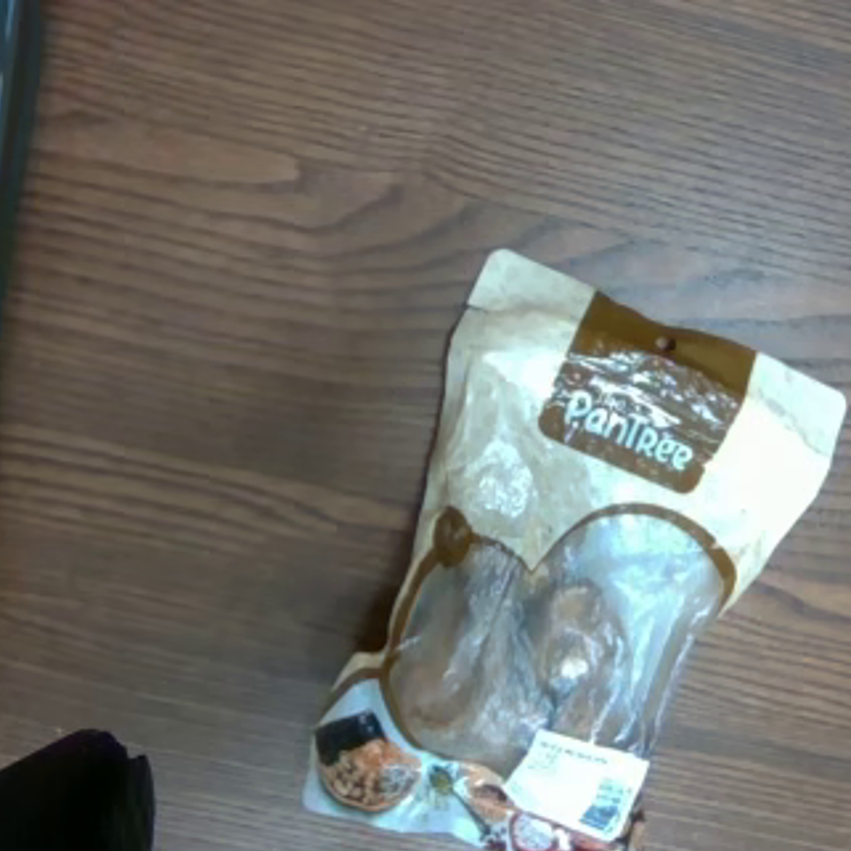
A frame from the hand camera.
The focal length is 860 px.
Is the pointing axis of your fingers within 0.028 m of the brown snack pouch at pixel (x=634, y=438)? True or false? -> False.
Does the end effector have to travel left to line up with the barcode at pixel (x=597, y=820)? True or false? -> False.
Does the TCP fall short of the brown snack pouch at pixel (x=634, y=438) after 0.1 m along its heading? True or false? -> True.
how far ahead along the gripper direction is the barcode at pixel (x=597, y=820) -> Approx. 17.0 cm.
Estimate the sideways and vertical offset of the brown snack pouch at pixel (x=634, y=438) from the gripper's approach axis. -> 3.2 cm right, 6.0 cm down.
